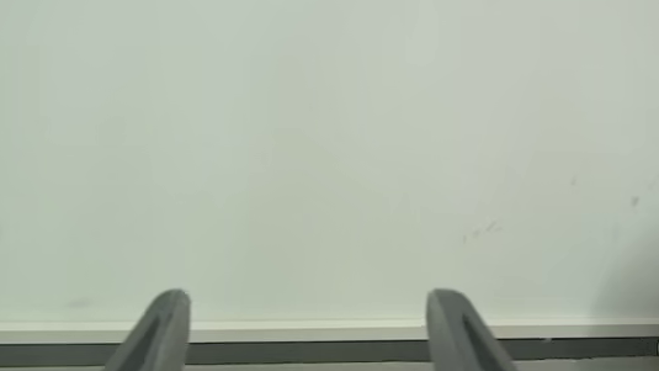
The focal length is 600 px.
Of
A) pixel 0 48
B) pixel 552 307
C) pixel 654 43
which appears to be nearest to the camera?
pixel 0 48

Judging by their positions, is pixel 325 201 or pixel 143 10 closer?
pixel 143 10

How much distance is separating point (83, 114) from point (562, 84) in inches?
19.34

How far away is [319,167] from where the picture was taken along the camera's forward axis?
0.657 m

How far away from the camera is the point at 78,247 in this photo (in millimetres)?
654

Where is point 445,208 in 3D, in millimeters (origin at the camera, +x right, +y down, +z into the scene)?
(136, 29, 699)

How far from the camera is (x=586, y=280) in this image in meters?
0.774

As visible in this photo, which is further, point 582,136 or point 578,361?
point 578,361

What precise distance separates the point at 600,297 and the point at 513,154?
26.2 centimetres

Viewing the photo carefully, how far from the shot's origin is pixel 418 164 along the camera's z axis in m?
0.672

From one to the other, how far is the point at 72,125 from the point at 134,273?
0.597ft

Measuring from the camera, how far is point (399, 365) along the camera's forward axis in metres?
0.786

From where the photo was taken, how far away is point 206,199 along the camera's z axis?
652 mm

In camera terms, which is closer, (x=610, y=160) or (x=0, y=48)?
(x=0, y=48)

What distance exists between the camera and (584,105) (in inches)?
26.37

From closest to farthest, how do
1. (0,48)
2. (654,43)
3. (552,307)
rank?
(0,48)
(654,43)
(552,307)

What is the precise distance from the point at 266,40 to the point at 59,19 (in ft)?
0.621

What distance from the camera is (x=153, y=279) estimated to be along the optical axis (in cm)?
68.6

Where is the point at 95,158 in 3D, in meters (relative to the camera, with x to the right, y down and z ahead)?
(-0.239, -0.027, 0.617)

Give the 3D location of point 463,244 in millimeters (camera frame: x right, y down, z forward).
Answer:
(165, 73, 725)

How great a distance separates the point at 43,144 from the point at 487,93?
1.500 ft

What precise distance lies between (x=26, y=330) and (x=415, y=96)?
52.4 cm

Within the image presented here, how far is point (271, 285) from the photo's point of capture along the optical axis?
713 millimetres
